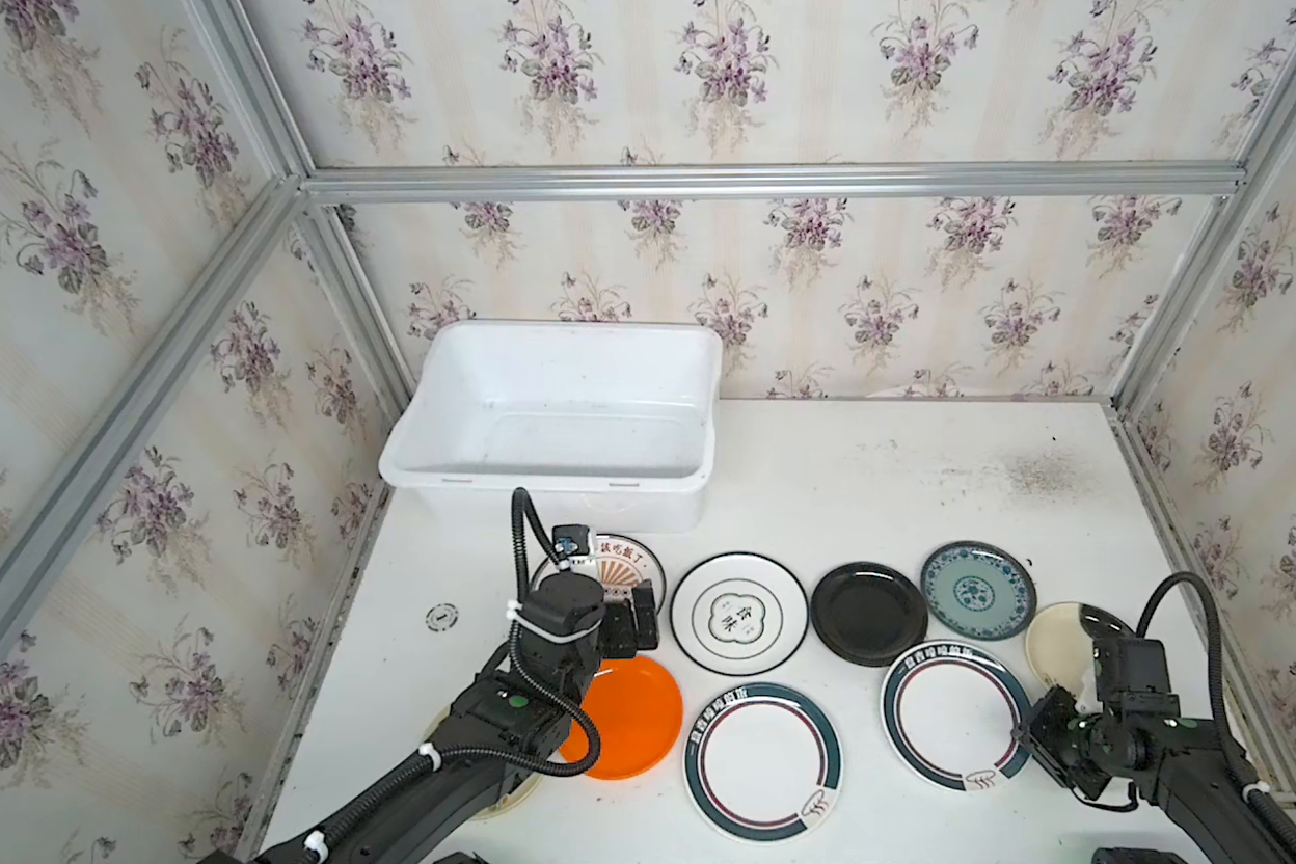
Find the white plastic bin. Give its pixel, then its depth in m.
(604, 428), 1.198 m
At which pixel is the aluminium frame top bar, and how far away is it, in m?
(1183, 174), 1.017 m
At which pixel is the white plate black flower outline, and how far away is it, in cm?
(735, 613), 98.2 cm
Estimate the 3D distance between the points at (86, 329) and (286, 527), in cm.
34.2
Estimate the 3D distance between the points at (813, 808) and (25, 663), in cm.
71.6
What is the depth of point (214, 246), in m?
0.83
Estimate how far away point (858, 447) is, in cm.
118.7
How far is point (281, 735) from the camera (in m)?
0.92
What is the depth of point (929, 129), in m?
0.98
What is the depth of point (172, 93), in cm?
77.0
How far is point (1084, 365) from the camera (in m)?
1.26
